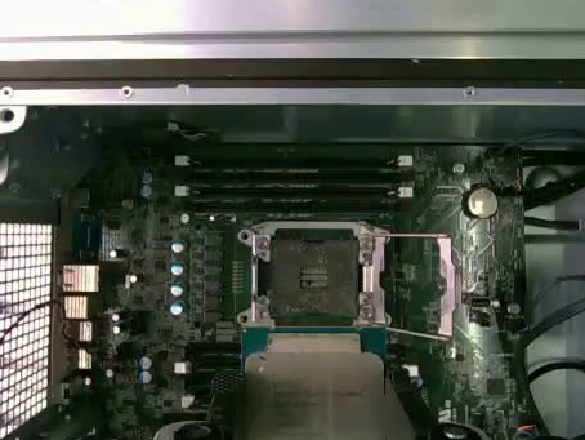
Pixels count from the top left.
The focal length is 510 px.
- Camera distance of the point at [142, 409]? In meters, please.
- 0.349 m
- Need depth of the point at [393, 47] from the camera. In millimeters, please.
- 367 mm
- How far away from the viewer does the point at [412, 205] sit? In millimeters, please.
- 348 mm
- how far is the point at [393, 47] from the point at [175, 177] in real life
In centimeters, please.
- 18.2 cm
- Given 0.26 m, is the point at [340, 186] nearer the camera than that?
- nope
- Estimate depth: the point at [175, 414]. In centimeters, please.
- 34.7 cm
